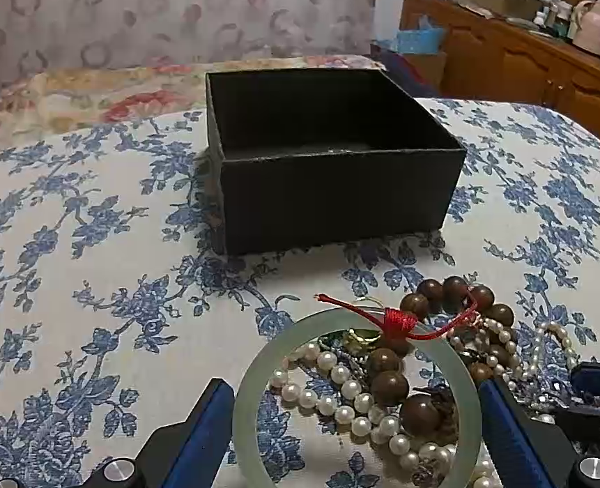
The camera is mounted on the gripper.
State how much farther from the camera the point at x=260, y=150 is than the point at x=7, y=351.
Answer:
5.6 in
Can you tell how far the point at x=26, y=383 is from the camera?
Answer:
6.1 in
Need the farther of the point at x=552, y=288 and the point at x=102, y=332 from the camera.
Answer:
the point at x=552, y=288
So which is further, the point at x=46, y=271 or the point at x=538, y=151?
Answer:
the point at x=538, y=151
How far apart, point to point, are the point at x=260, y=150 and the point at x=552, y=288?
Answer:
8.6 in
Next, the distance between the point at x=46, y=271 and the point at x=538, y=151.
Answer:
15.9 in
